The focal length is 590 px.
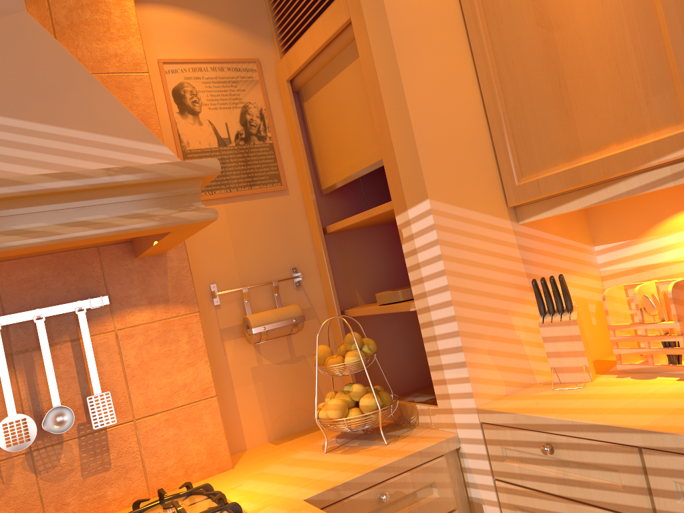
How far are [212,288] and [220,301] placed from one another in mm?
54

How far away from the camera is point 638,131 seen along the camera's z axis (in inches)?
52.3

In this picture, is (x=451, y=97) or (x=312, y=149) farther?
(x=312, y=149)

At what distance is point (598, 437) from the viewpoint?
1.22 meters

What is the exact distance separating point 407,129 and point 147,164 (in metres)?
0.70

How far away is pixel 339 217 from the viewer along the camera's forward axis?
2.23 meters

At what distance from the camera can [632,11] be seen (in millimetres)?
1292

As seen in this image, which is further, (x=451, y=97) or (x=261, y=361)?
(x=261, y=361)

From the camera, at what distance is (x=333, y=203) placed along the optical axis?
87.7 inches

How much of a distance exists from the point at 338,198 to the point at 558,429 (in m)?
1.21

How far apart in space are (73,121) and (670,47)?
1270mm

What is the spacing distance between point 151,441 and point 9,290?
1.83 feet

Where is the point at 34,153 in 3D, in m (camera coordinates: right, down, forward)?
(-0.62, -0.21, 1.19)

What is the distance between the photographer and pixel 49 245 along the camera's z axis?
3.74ft

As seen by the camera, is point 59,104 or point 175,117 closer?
point 59,104

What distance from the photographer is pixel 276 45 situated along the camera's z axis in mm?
2186

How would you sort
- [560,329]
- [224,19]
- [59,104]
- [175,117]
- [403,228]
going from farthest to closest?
1. [224,19]
2. [175,117]
3. [403,228]
4. [560,329]
5. [59,104]

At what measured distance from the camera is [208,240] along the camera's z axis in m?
1.98

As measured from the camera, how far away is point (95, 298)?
5.28 ft

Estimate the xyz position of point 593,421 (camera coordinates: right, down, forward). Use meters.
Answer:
(0.52, 0.34, 1.23)

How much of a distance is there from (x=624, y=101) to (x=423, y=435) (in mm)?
1008

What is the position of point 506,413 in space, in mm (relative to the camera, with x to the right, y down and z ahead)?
(401, 382, 1444)

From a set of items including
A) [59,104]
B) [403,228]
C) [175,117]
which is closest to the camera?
[59,104]
